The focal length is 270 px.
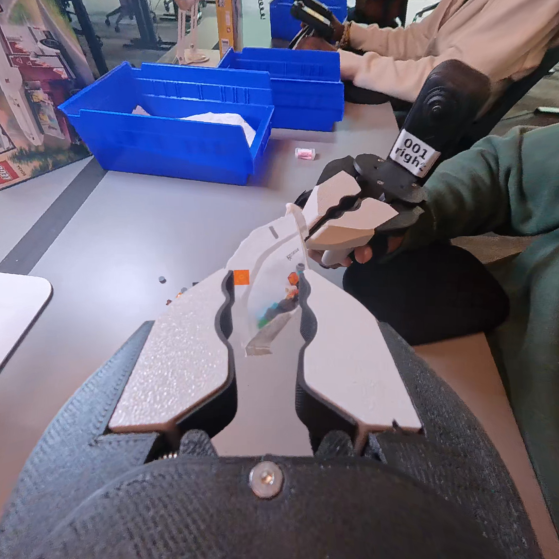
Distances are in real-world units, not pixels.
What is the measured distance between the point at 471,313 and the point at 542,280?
6.7cm

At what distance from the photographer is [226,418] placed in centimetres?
7.4

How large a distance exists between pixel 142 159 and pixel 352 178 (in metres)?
0.38

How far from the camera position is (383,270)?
0.35 metres

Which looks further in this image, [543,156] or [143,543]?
[543,156]

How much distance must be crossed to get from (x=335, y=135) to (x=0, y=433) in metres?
0.71

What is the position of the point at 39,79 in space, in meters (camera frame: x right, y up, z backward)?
(-0.362, 0.299, -0.411)

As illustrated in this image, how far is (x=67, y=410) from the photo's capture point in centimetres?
6.1

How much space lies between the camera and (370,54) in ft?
2.51

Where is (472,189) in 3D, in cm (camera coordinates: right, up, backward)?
(23.3, 10.7, -35.0)

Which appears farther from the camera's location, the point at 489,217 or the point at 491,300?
the point at 489,217

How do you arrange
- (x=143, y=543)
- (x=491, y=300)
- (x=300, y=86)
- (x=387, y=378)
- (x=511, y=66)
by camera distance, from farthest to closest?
1. (x=511, y=66)
2. (x=300, y=86)
3. (x=491, y=300)
4. (x=387, y=378)
5. (x=143, y=543)

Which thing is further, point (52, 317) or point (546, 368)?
point (52, 317)

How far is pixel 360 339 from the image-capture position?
0.09 meters

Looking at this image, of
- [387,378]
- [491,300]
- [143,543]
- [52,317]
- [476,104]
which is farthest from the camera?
[491,300]

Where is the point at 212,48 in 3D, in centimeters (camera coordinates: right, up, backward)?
(-25.3, 85.0, -104.8)

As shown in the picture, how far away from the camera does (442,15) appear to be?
84.0 centimetres

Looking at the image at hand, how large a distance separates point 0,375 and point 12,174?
361 millimetres

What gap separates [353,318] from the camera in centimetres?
9.6

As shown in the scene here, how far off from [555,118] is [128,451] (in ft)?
12.01

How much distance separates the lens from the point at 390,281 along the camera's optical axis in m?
0.34

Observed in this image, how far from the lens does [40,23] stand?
0.39 m

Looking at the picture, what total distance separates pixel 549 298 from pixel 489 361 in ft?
0.27
